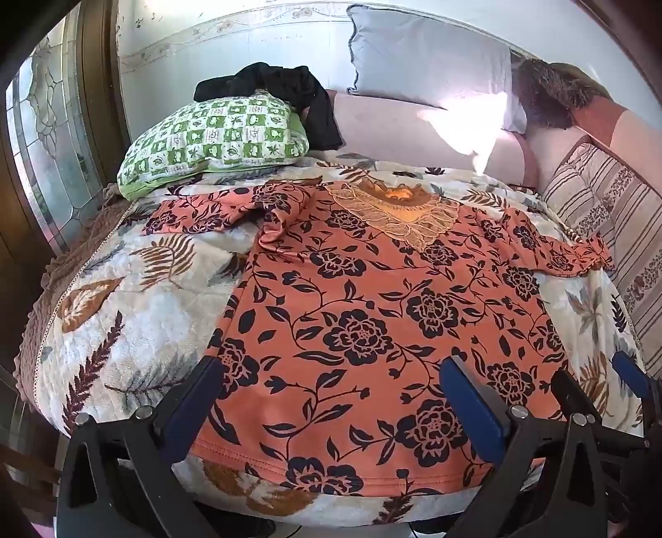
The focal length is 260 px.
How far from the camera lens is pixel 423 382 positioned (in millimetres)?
241

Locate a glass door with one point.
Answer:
[54,137]

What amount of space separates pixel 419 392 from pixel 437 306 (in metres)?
0.12

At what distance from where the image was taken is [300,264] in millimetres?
356

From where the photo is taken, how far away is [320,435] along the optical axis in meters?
0.20

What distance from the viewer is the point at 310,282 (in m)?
0.32

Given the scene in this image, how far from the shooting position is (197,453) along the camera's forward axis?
184 mm

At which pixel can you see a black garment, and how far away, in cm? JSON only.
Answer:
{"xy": [281, 91], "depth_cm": 55.2}

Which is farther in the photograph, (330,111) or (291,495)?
(330,111)

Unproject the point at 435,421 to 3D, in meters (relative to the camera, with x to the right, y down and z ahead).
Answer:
(0.104, 0.136, 0.210)

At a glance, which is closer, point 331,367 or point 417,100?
point 331,367

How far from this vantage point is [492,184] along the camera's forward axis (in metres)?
0.61

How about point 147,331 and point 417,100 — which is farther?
point 417,100

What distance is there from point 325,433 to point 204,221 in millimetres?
398

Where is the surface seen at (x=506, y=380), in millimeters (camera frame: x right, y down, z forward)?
(210, 115, 233)

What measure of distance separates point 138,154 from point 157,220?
209mm

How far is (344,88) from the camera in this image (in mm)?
686

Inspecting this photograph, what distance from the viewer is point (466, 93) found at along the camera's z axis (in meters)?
0.56

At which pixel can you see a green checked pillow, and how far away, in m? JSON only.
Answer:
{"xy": [215, 140], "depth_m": 0.468}

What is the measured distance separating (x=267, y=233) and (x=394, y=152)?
464 mm

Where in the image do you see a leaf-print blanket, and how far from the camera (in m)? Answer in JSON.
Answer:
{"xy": [123, 323], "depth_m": 0.268}
